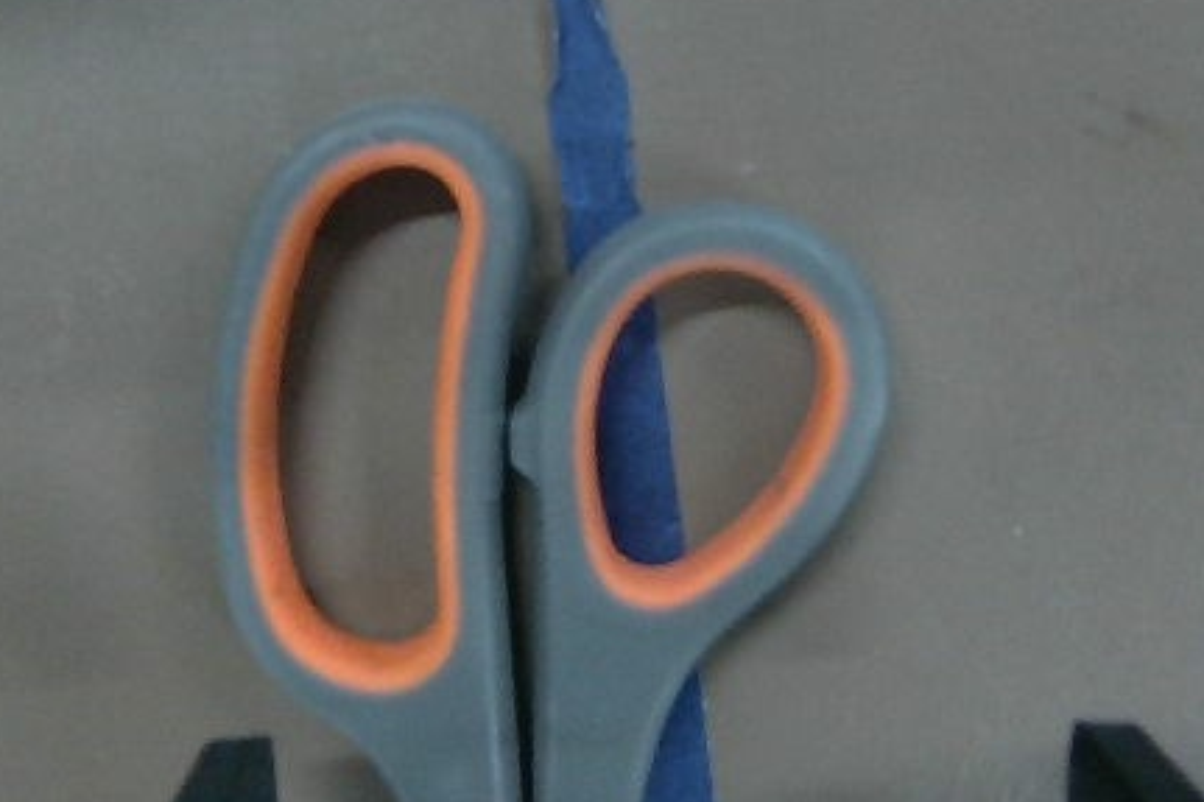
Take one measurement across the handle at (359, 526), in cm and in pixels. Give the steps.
Real size ≈ 3.3 cm
Opposite edges: (223, 525), (499, 528)
Size in pixels = sqrt((499 - 223)^2 + (528 - 525)^2) = 276 px
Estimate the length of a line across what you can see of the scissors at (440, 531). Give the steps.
Real size ≈ 6.5 cm
Opposite edges: (215, 460), (734, 624)
Size in pixels = sqrt((734 - 215)^2 + (624 - 460)^2) = 544 px
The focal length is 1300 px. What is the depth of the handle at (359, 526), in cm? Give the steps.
Distance = focal length * real size / size in pixels = 1300 * 3.3 / 276 = 15.5 cm
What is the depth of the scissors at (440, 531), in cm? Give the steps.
Distance = focal length * real size / size in pixels = 1300 * 6.5 / 544 = 15.5 cm
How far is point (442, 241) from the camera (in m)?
0.155
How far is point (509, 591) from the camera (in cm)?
15.8
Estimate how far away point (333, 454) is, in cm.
15.7
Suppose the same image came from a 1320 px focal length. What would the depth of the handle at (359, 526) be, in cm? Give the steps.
Distance = focal length * real size / size in pixels = 1320 * 3.3 / 276 = 15.8 cm
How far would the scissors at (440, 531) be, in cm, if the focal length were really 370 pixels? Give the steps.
Distance = focal length * real size / size in pixels = 370 * 6.5 / 544 = 4.4 cm
